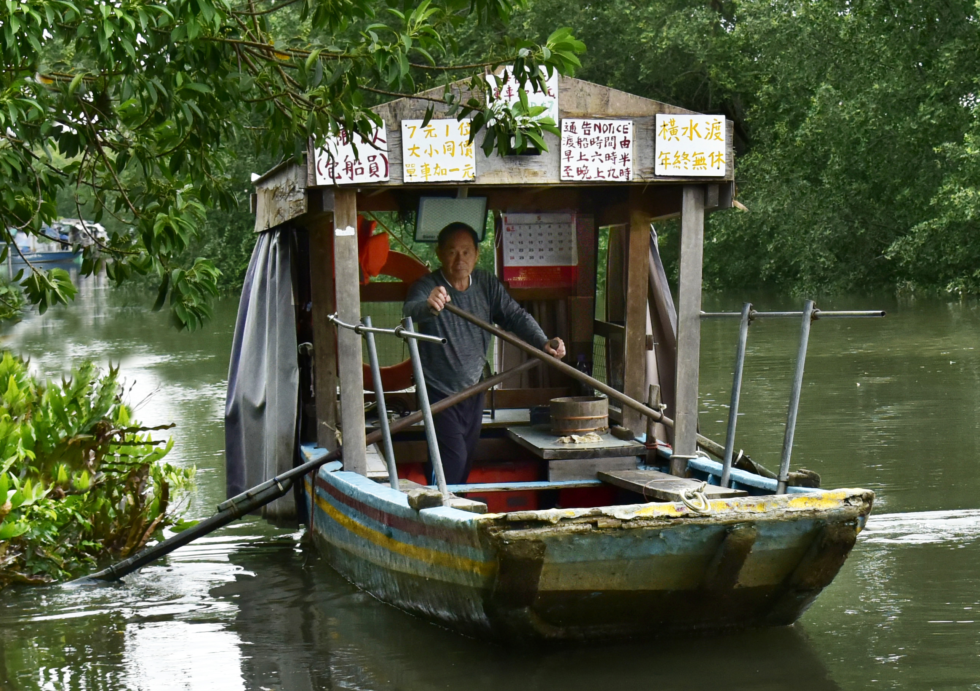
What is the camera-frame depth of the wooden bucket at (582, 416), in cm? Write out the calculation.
Opposite edges: (550, 417), (608, 413)
Actual size across the line of sight ≈ 33.1 cm
Size in the image = √((608 - 550)² + (417 - 413)²) = 58 px
Focal length ≈ 2460 px
Depth = focal length × actual size / size in the image = 2460 × 33.1 / 58 = 1403.9 cm
